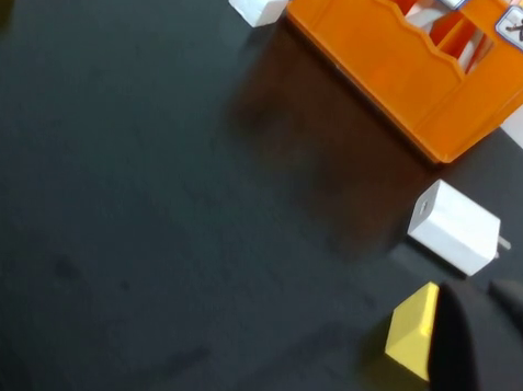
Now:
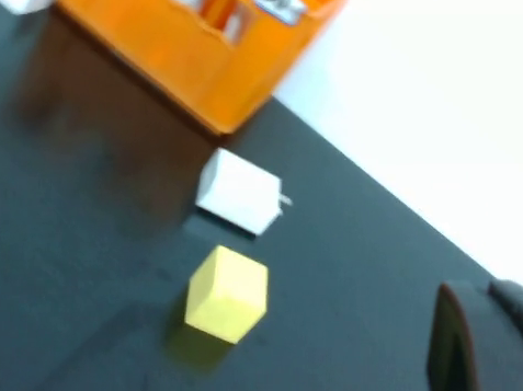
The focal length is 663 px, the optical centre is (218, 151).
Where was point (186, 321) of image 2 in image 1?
[386, 352]
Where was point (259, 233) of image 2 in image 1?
[471, 274]
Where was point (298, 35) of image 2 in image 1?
out of view
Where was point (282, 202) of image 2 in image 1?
[500, 245]
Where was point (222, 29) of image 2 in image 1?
[455, 55]
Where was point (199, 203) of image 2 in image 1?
[410, 232]
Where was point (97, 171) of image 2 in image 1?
[310, 186]
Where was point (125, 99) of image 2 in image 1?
[343, 117]
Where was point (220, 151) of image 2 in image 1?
[440, 183]
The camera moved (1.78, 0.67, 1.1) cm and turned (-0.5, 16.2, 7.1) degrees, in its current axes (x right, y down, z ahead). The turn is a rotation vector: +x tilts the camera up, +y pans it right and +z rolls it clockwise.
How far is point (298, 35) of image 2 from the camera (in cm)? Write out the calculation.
Match in image 1: out of view, so can't triangulate
Estimated depth ≈ 50.9 cm
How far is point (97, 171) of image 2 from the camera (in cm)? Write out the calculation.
Match in image 1: (310, 186)
Lens distortion: small
Corrected for the turn = (310, 186) rotated by (0.5, -16.2, -7.1) degrees = (125, 180)
Shift in x = 125 - 97 = 28 px
Pixels from centre = 125 - 218 = -93 px
Depth = (focal length × move right - pixels from centre × move ahead) / shift = (663 × 1.78 - (-93) × 1.1) / 28 = (1180.14 - (-102.3)) / 28 = 1282.44 / 28 = 45.8 cm
